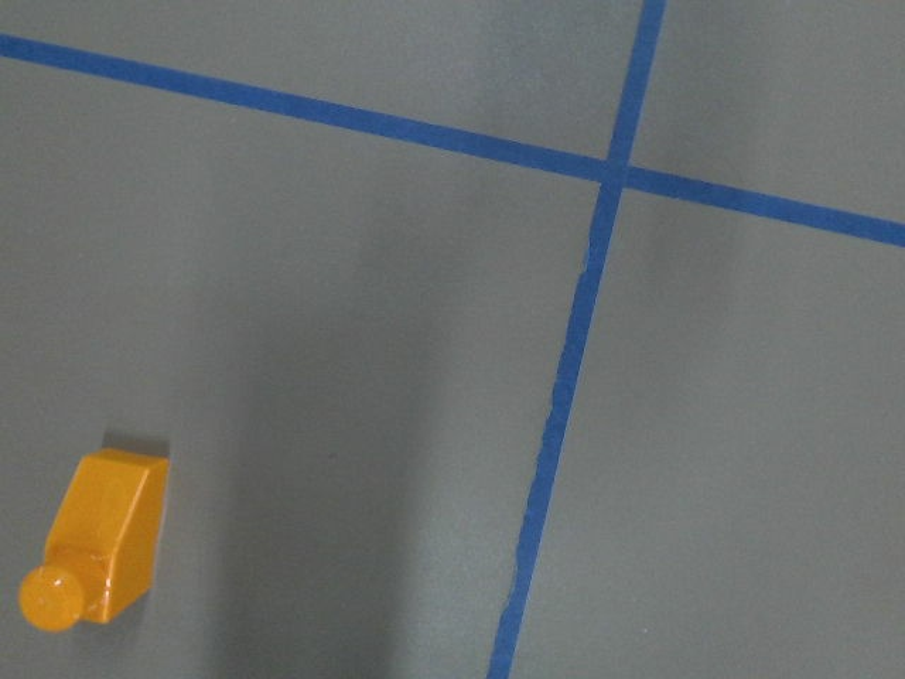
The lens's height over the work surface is 300 millimeters.
